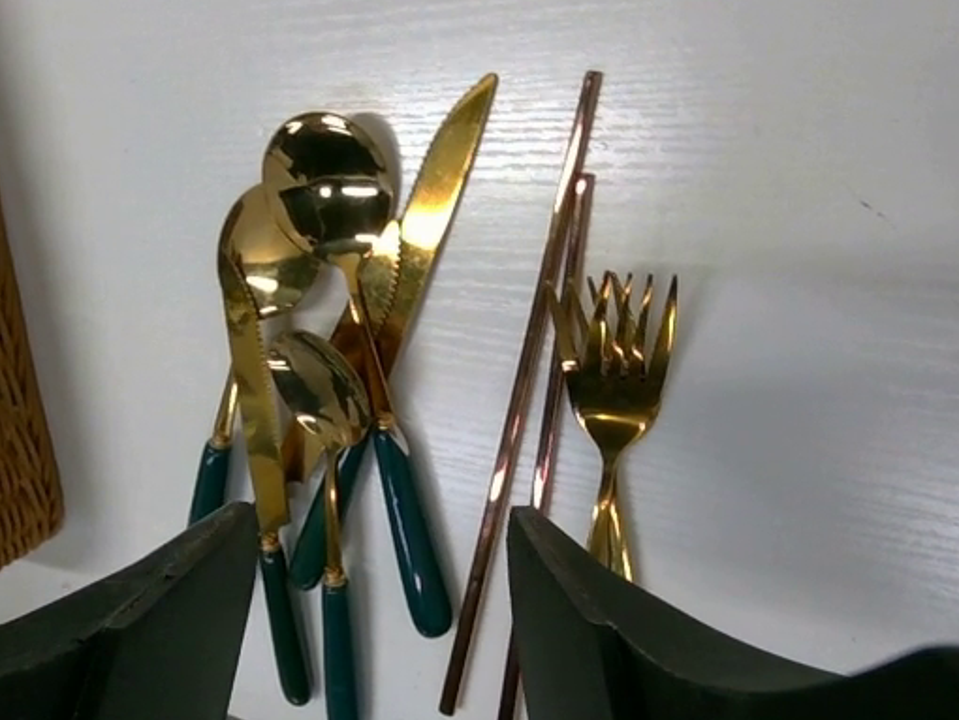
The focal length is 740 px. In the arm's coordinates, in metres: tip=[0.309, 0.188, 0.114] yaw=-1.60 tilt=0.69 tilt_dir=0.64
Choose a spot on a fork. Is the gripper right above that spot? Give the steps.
Fork: at (613, 384)
Where the gripper would land: (533, 391)
Offset right in the picture ≈ 0.025 m
Offset up in the picture ≈ 0.007 m
Picture right, in the arm's axes = (cos(yaw), sin(yaw)) = (cos(-1.60), sin(-1.60)) = (-0.029, -1.000)
Picture up, in the arm's axes = (-sin(yaw), cos(yaw)) = (1.000, -0.029)
Move = offset right × picture right + offset up × picture up = 0.025 × (-0.029, -1.000) + 0.007 × (1.000, -0.029) = (0.006, -0.025) m
Goal = tip + move = (0.309, 0.188) + (0.006, -0.025) = (0.315, 0.163) m
Length of the move = √(0.006² + (-0.025)²) = 0.026 m
Lined up (within 0.02 m)? 0.026 ≥ 0.02, so no
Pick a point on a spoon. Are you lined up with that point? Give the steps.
Spoon: at (318, 384)
Where the gripper would land: (533, 391)
Offset right in the picture ≈ -0.059 m
Offset up in the picture ≈ 0.002 m
Picture right, in the arm's axes = (cos(yaw), sin(yaw)) = (cos(-1.60), sin(-1.60)) = (-0.029, -1.000)
Picture up, in the arm's axes = (-sin(yaw), cos(yaw)) = (1.000, -0.029)
Move = offset right × picture right + offset up × picture up = -0.059 × (-0.029, -1.000) + 0.002 × (1.000, -0.029) = (0.004, 0.059) m
Goal = tip + move = (0.309, 0.188) + (0.004, 0.059) = (0.313, 0.247) m
Length of the move = √(0.004² + 0.059²) = 0.059 m
Lined up (within 0.02 m)? 0.059 ≥ 0.02, so no
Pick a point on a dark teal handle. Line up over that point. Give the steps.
Dark teal handle: at (422, 576)
Where the gripper would land: (533, 391)
Offset right in the picture ≈ -0.034 m
Offset up in the picture ≈ -0.071 m
Picture right, in the arm's axes = (cos(yaw), sin(yaw)) = (cos(-1.60), sin(-1.60)) = (-0.029, -1.000)
Picture up, in the arm's axes = (-sin(yaw), cos(yaw)) = (1.000, -0.029)
Move = offset right × picture right + offset up × picture up = -0.034 × (-0.029, -1.000) + (-0.071) × (1.000, -0.029) = (-0.070, 0.036) m
Goal = tip + move = (0.309, 0.188) + (-0.070, 0.036) = (0.239, 0.224) m
Length of the move = √((-0.070)² + 0.036²) = 0.079 m
Lined up to begin with (within 0.02 m)? 0.079 ≥ 0.02, so no
